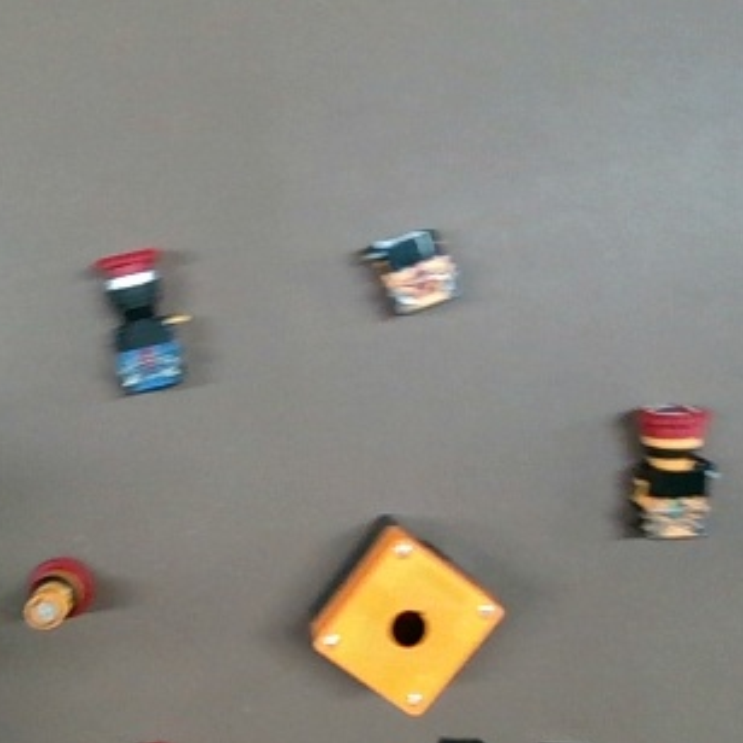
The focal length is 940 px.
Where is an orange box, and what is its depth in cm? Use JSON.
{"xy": [401, 621], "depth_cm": 51.6}
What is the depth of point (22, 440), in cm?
55.7
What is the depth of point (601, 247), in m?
0.534
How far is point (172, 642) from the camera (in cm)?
57.6
